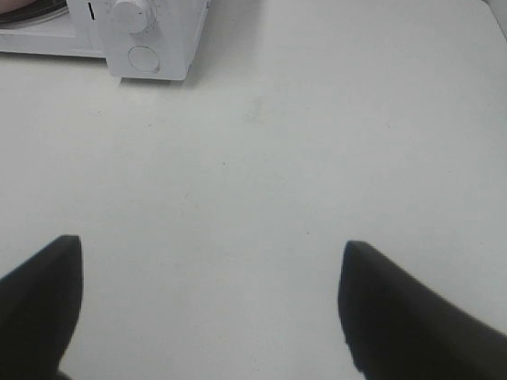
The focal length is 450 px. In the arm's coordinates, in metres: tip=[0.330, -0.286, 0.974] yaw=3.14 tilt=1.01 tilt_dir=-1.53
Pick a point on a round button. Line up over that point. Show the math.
Round button: at (143, 58)
Where the gripper would land: below the picture
Gap right in the picture ≈ -0.087 m
Gap up in the picture ≈ 0.346 m
Picture right, in the arm's axes = (cos(yaw), sin(yaw)) = (cos(3.14), sin(3.14)) = (-1.000, 0.002)
Picture up, in the arm's axes = (-sin(yaw), cos(yaw)) = (-0.002, -1.000)
Move = gap right · picture right + gap up · picture up = -0.087 · (-1.000, 0.002) + 0.346 · (-0.002, -1.000) = (0.086, -0.346) m
Goal = tip + move = (0.330, -0.286) + (0.086, -0.346) = (0.416, -0.632) m
Distance to move = √(0.086² + (-0.346)²) = 0.357 m
Lined up before moving (within 0.02 m)? 0.357 ≥ 0.02, so no
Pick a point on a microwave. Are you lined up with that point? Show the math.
Microwave: at (129, 8)
Where the gripper would land: below the picture
Gap right in the picture ≈ -0.088 m
Gap up in the picture ≈ 0.339 m
Picture right, in the arm's axes = (cos(yaw), sin(yaw)) = (cos(3.14), sin(3.14)) = (-1.000, 0.002)
Picture up, in the arm's axes = (-sin(yaw), cos(yaw)) = (-0.002, -1.000)
Move = gap right · picture right + gap up · picture up = -0.088 · (-1.000, 0.002) + 0.339 · (-0.002, -1.000) = (0.087, -0.339) m
Goal = tip + move = (0.330, -0.286) + (0.087, -0.339) = (0.417, -0.625) m
Distance to move = √(0.087² + (-0.339)²) = 0.350 m
Lined up (within 0.02 m)? 0.350 ≥ 0.02, so no
